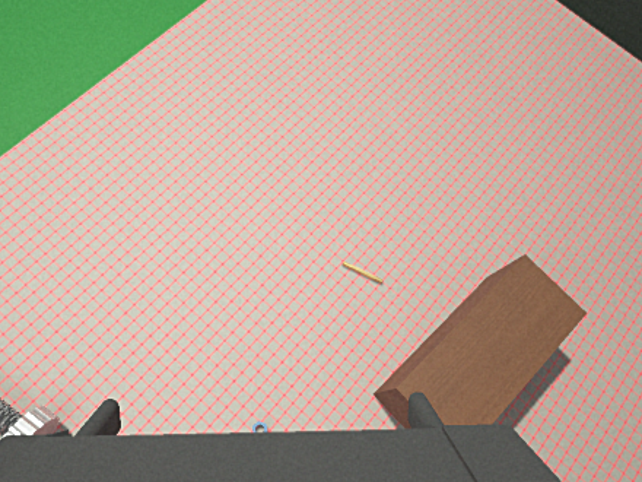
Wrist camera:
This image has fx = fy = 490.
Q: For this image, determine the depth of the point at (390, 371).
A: 356 mm
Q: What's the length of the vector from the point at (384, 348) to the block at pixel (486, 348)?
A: 74 mm
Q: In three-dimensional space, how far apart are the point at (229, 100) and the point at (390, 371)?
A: 256 mm
